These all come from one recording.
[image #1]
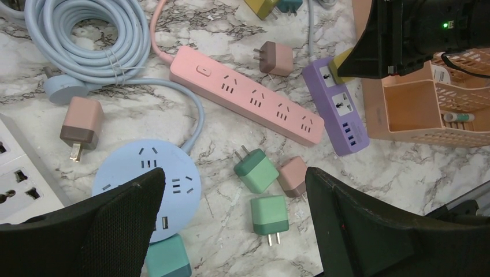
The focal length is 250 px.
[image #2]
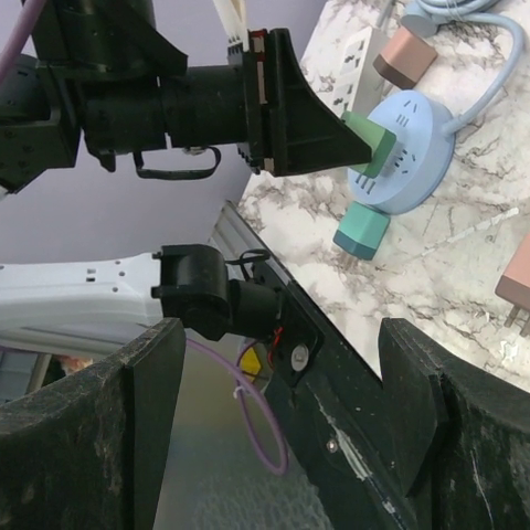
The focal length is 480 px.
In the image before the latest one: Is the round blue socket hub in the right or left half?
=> left
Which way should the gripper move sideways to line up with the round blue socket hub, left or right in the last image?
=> right
